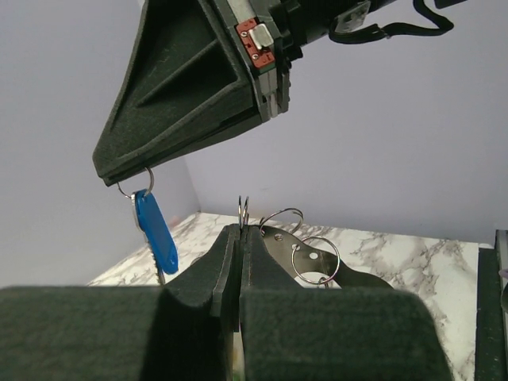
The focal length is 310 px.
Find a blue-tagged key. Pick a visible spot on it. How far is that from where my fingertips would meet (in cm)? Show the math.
Where the fingertips would meet: pixel (242, 233), depth ≈ 14.9 cm
Blue-tagged key: pixel (152, 224), depth ≈ 14.9 cm
Forward = object depth − fingertip depth = 14.9 − 14.9 = 0.0 cm
Right of the fingertips ≈ -4.3 cm
Down from the fingertips ≈ -0.5 cm
Distance = √(forward² + right² + down²) = √(0.0² + (-4.3)² + (-0.5)²) = 4.3 cm
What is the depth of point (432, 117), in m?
0.535
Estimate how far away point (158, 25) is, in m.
0.140
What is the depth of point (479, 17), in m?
0.444
